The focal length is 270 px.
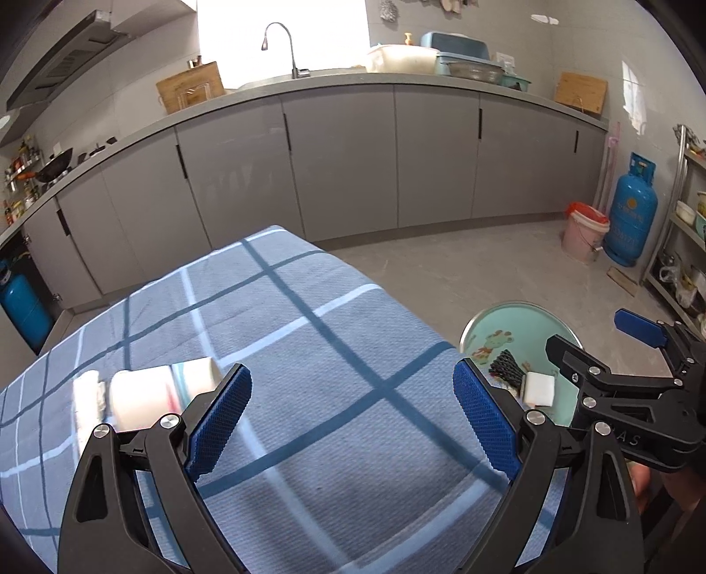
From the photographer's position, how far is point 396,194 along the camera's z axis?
3.679 feet

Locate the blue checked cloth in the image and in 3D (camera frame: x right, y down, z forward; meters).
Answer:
[309, 353], at (-0.035, 0.055, 0.231)

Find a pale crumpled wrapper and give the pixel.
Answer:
(88, 402)

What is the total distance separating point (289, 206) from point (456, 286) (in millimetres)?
746

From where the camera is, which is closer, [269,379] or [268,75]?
[269,379]

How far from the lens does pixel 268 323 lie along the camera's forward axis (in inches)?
10.21

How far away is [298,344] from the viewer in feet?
0.788

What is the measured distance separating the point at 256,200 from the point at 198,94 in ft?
2.412

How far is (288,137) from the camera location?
0.885 metres

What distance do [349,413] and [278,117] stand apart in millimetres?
994

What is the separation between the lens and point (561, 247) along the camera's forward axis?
1170mm

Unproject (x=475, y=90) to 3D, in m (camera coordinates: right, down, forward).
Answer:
(0.531, -0.846, 0.834)

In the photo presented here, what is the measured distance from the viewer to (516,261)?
110.7cm

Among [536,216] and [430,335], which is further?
[536,216]

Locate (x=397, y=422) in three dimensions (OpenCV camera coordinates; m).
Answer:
(0.034, 0.094, 0.176)

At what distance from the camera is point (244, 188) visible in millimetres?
971

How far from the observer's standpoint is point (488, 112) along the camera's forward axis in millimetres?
913

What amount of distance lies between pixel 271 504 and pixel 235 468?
0.038 metres

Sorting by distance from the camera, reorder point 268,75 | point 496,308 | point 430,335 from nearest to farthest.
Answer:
point 430,335
point 496,308
point 268,75
